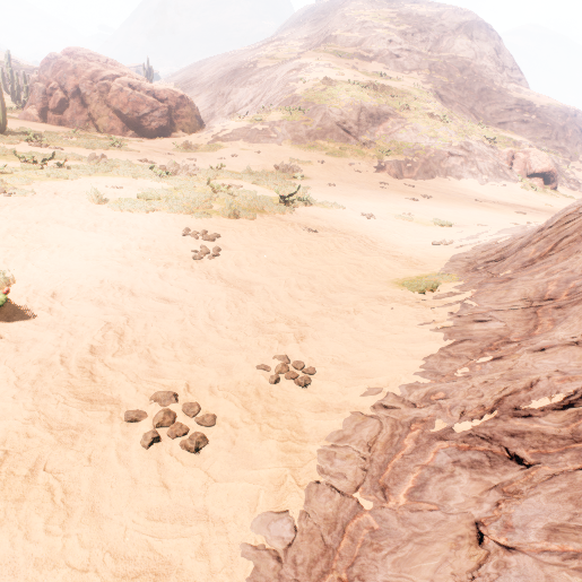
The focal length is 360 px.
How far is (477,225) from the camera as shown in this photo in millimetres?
12799

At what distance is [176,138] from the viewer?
2445 cm

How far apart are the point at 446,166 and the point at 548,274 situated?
24903 millimetres

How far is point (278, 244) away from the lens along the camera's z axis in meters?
7.81

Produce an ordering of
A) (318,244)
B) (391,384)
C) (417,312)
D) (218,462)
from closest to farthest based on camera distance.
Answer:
(218,462) < (391,384) < (417,312) < (318,244)

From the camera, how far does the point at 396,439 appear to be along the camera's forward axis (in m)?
2.53

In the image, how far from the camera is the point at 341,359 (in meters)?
3.75

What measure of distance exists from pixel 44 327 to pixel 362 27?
64924 millimetres

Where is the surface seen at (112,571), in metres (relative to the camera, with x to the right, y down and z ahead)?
(-0.94, 1.47, 1.87)

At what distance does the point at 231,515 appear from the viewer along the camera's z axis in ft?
7.17

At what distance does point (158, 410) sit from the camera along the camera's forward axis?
3.04 meters

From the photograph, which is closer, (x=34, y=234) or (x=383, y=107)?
(x=34, y=234)

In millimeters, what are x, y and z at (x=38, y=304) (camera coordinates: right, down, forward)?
(-3002, 166, 4311)

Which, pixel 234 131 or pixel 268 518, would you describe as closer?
pixel 268 518

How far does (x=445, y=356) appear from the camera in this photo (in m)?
3.48

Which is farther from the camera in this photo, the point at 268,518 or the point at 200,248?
the point at 200,248

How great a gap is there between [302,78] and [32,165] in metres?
28.8

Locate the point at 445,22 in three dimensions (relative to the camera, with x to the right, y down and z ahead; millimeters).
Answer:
(24477, -42448, 58030)

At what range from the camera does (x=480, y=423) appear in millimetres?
2359

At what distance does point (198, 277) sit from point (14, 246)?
2981 mm

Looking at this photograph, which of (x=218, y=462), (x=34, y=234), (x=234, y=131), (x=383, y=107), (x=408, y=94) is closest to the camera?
(x=218, y=462)

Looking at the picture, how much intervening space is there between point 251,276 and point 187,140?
62.3 ft

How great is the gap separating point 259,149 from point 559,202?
897 inches
